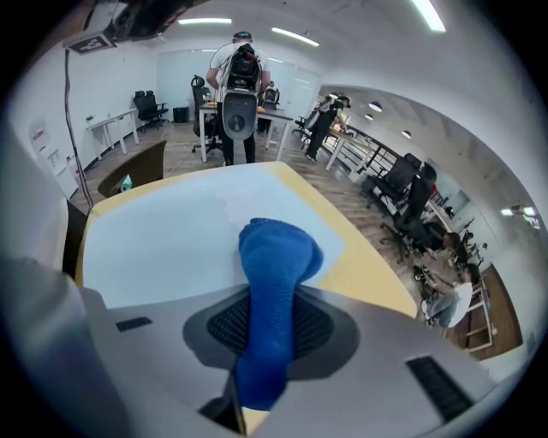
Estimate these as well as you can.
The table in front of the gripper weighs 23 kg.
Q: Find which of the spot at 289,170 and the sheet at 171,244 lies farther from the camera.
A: The spot at 289,170.
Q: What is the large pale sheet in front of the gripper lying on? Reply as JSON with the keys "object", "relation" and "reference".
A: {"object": "pale sheet", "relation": "on", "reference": "table"}
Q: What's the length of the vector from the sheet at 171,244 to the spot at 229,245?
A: 3.9 inches.
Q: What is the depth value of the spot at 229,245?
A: 8.0 inches.
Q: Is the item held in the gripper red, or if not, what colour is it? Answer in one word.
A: Blue
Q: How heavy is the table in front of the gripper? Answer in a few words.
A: 23 kg
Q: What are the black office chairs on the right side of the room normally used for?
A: sitting on
